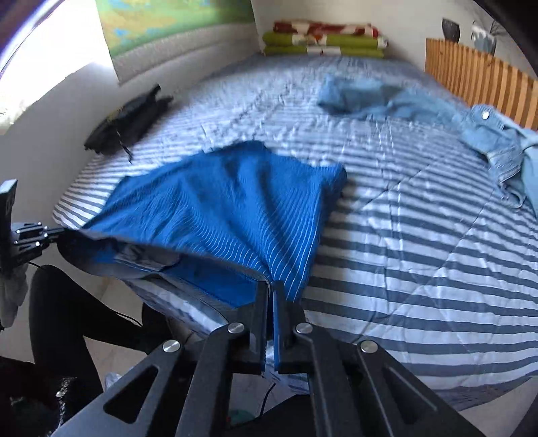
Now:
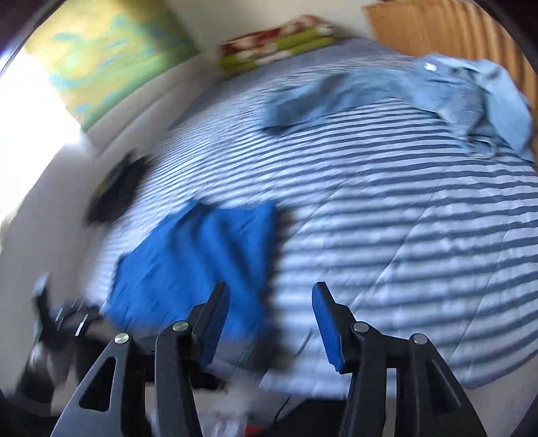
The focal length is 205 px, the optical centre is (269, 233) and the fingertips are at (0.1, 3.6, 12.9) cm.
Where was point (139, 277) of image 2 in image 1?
[140, 203]
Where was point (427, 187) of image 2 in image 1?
[472, 211]
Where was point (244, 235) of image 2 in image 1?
[299, 194]
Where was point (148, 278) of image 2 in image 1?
[152, 206]
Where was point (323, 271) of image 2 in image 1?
[388, 253]
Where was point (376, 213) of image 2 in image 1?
[433, 217]
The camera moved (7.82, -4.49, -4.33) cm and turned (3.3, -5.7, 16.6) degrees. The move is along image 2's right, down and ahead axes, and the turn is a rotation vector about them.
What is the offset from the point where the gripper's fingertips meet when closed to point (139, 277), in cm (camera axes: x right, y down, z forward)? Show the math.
Match in image 1: (140, 203)
Lens distortion: too large to triangulate
Depth ~ 27.0 cm
Right of the camera ~ -20.3 cm
Down from the camera ~ 6.9 cm
Offset = (right, down, depth) - fingertips = (-20.3, 6.9, 27.0) - (0.1, 3.6, 12.9) = (-20.4, 3.3, 14.1) cm
Between the fingers? no
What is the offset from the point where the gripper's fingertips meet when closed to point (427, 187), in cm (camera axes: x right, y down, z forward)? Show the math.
Match in image 1: (472, 211)
Lens distortion: too large to triangulate
Depth ~ 19.7 cm
Right of the camera ~ 20.1 cm
Down from the camera ~ -5.9 cm
Offset = (right, down, depth) - fingertips = (20.1, -5.9, 19.7) - (0.1, 3.6, 12.9) = (20.0, -9.5, 6.8) cm
Between the fingers? no
